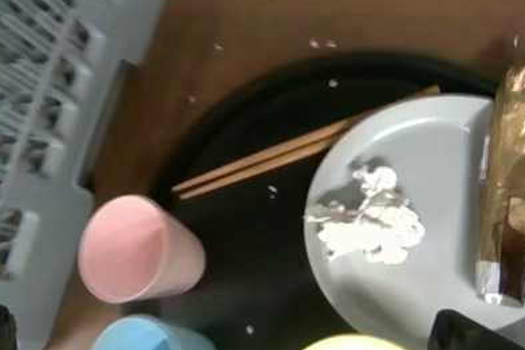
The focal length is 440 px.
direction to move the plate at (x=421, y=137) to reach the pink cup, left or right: left
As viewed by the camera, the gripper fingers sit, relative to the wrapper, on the left.
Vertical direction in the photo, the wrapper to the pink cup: down.
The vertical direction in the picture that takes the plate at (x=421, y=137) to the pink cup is down.
